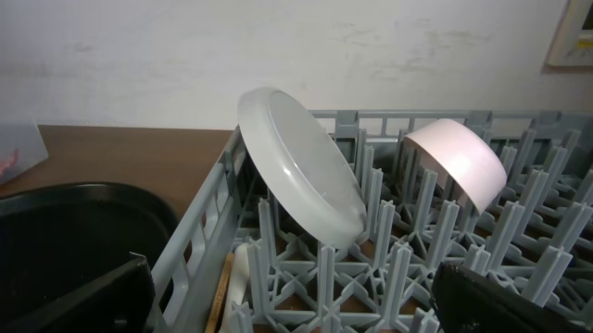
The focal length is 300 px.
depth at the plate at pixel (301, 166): 9.5 inches
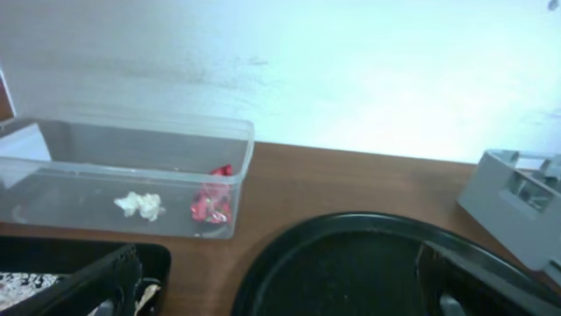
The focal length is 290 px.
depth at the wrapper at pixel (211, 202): 12.5 inches
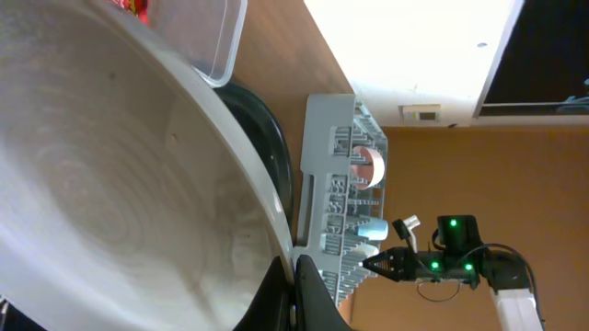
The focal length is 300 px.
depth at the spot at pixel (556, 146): 39.2 inches
